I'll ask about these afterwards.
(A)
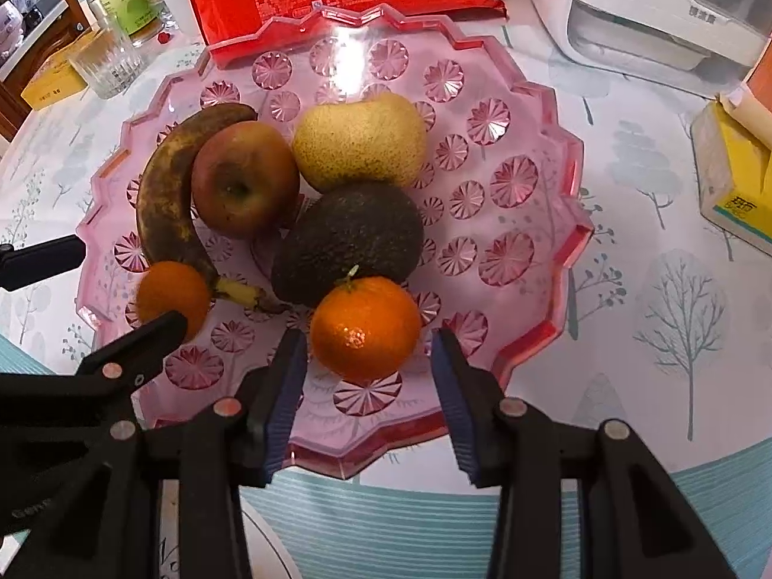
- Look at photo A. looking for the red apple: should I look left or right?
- left
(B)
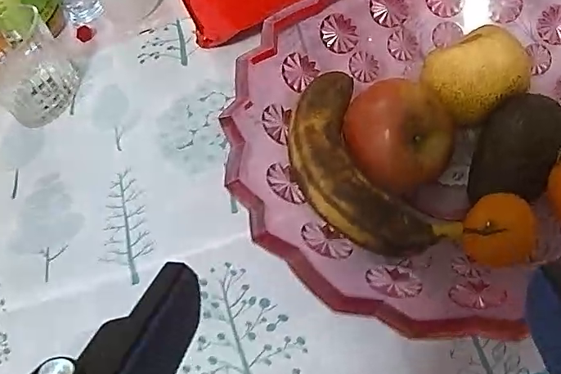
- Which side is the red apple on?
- right
